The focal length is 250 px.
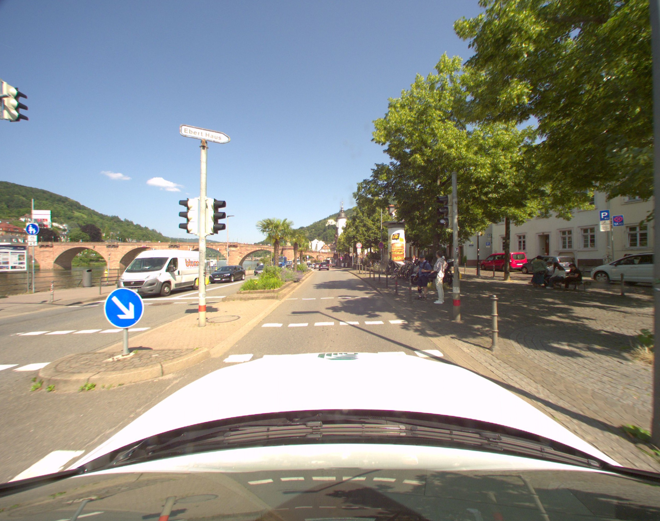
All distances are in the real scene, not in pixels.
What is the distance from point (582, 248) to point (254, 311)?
28.2 m

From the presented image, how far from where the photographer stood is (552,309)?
680 cm

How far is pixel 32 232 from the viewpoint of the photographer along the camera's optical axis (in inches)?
503

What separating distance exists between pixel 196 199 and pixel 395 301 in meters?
6.92

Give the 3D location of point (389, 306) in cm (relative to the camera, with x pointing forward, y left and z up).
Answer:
(789, -176, -150)

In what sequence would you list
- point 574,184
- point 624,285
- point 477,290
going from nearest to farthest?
point 574,184, point 477,290, point 624,285

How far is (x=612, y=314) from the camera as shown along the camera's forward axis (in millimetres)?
6269

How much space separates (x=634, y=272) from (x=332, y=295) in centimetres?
1478

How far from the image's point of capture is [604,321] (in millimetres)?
5574

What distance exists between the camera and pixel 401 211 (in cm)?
1273

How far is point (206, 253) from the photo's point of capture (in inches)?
237

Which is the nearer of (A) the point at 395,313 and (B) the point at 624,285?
(A) the point at 395,313

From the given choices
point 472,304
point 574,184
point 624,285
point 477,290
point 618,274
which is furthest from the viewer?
point 618,274

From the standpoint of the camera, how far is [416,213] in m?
12.0

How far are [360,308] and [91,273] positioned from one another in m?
18.0

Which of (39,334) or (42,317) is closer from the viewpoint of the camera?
(39,334)

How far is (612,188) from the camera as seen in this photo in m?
3.45

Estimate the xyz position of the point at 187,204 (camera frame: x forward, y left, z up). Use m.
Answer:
(5.83, 3.49, 1.28)

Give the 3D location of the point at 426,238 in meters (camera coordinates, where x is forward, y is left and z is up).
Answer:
(25.69, -9.60, 2.10)

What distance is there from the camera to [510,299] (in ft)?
27.2

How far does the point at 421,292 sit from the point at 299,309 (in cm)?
531

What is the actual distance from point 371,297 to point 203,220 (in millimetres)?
6591
